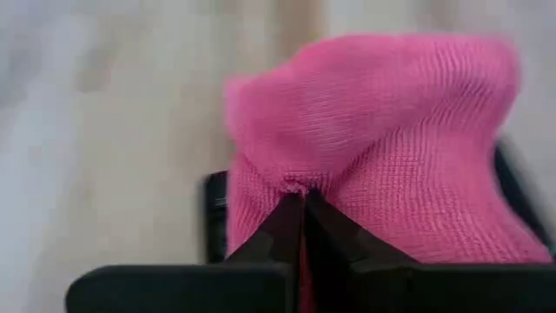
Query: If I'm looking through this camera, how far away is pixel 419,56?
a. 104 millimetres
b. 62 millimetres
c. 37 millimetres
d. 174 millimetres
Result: a
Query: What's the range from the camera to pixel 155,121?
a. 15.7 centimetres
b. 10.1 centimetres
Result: a
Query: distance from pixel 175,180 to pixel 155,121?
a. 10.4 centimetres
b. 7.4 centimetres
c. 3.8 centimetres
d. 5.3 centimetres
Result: c
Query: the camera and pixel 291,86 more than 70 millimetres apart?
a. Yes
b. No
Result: a
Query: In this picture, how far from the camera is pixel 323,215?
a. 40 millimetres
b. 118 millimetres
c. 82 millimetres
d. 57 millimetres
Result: c
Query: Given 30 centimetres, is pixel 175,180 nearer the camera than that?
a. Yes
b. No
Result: a
